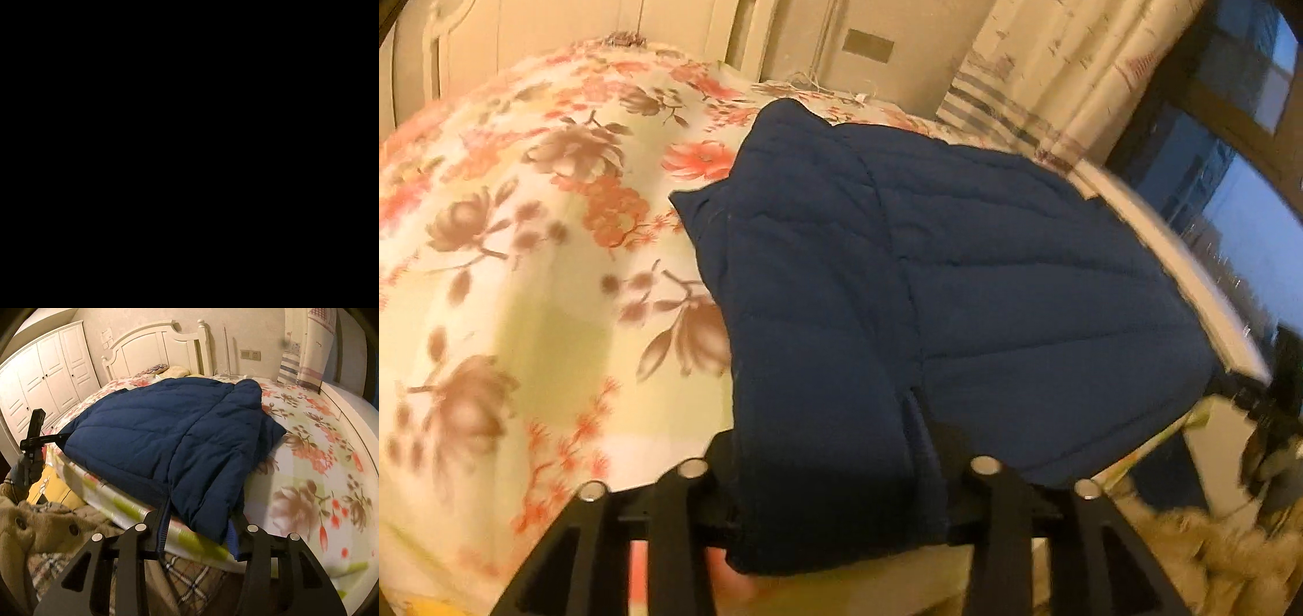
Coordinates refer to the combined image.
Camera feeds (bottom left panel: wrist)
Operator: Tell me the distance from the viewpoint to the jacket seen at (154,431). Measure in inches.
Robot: About 6.9 in
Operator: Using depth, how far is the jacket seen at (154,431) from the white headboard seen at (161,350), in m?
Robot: About 1.460 m
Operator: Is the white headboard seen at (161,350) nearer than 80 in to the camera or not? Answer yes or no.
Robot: Yes
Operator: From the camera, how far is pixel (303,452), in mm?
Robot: About 188 mm
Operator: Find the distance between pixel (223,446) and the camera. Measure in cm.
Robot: About 13.6 cm
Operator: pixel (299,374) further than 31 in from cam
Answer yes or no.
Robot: No
